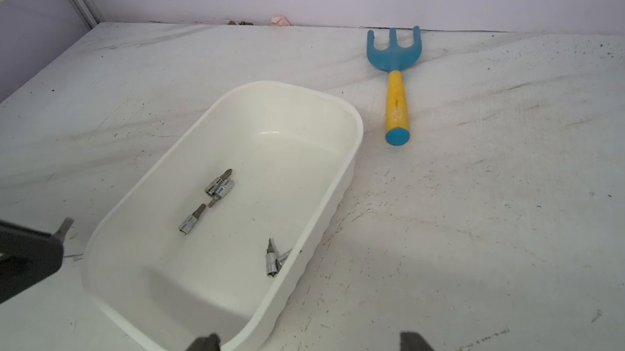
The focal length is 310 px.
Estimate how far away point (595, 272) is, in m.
0.237
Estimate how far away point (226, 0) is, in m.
0.546
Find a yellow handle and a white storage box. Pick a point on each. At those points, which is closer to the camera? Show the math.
Yellow handle: pixel (396, 107), depth ≈ 34.2 cm
White storage box: pixel (179, 287), depth ≈ 27.9 cm
Comparison: 27.9 < 34.2
Answer: white storage box
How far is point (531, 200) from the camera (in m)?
0.279
